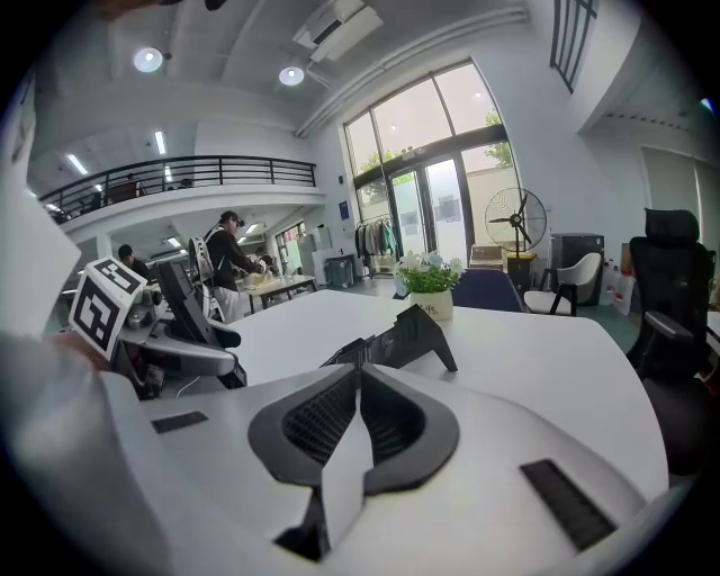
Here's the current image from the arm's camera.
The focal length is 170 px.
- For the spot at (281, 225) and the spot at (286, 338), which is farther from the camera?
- The spot at (281, 225).
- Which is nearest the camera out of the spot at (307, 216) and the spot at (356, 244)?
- The spot at (356, 244).
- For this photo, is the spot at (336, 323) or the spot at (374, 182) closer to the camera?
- The spot at (336, 323).
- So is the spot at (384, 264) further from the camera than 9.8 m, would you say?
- No.
